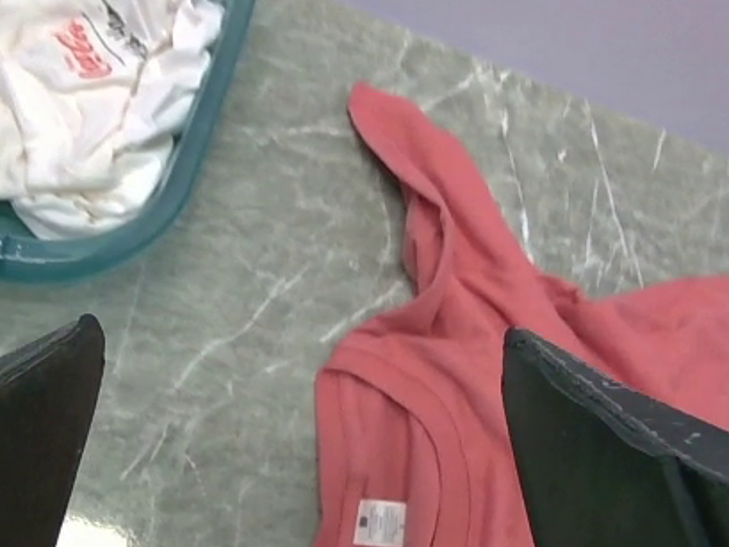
(1) Is the spot at pixel (204, 380) more distant from the camera than 0.8 m? Answer yes or no.
Solution: no
(2) Where along the depth axis is the spot at pixel (316, 122), counting from the camera?
Solution: around 0.55 m
(3) How far from the camera would you say the white label is?
Solution: around 0.41 m
